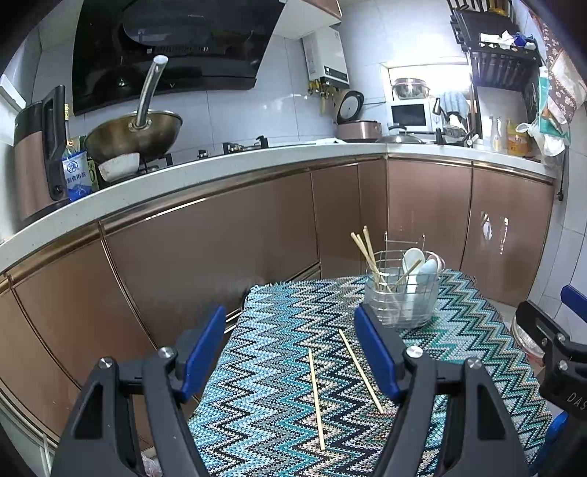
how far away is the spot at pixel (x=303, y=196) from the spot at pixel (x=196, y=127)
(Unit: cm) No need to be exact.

67 centimetres

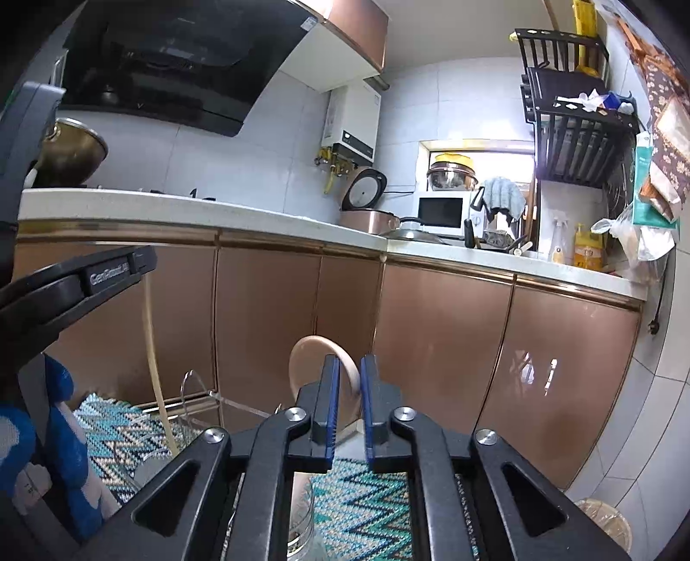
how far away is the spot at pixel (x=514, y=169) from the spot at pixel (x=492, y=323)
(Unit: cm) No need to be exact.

100 centimetres

